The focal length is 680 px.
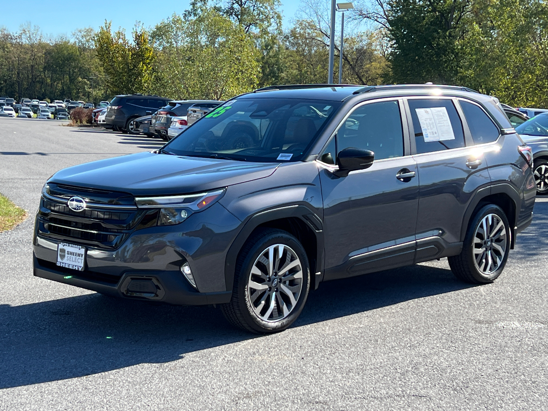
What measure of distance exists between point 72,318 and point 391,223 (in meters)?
2.67

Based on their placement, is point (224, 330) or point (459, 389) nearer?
point (459, 389)

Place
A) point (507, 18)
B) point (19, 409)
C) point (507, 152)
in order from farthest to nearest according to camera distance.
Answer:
point (507, 18) > point (507, 152) > point (19, 409)

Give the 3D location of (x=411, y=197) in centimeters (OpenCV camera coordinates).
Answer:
(117, -7, 577)

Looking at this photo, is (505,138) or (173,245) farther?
(505,138)

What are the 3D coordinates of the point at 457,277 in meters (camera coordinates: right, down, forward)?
(1.83, 0.72, 6.75)

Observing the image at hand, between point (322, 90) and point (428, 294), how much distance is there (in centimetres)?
214

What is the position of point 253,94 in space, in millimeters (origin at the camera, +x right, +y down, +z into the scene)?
(-193, -1050, 6422)

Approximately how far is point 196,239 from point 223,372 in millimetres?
877

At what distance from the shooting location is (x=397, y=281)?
684 centimetres

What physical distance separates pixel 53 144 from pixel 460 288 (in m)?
20.6

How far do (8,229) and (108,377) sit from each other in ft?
17.0

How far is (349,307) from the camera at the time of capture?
19.1 feet

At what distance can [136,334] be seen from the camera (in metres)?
4.92

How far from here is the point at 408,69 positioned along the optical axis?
45.8 m

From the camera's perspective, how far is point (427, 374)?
427cm

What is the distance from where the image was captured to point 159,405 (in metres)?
3.71

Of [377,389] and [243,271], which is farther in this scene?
[243,271]

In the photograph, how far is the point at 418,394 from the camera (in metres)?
3.94

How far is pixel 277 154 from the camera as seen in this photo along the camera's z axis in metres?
5.39

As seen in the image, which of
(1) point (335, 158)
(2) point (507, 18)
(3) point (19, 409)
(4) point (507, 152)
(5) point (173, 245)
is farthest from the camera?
(2) point (507, 18)

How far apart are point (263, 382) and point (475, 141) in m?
3.65

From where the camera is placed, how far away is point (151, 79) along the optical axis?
5041cm
